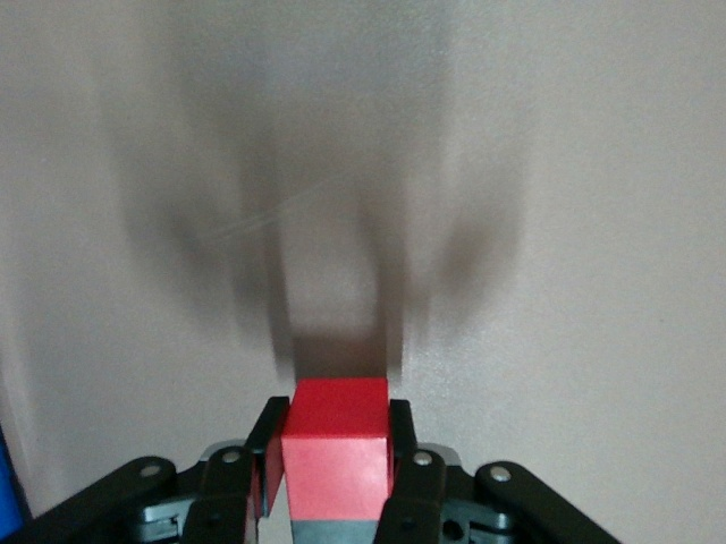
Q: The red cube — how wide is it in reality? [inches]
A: 1.3
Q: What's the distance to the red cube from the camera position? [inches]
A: 5.3
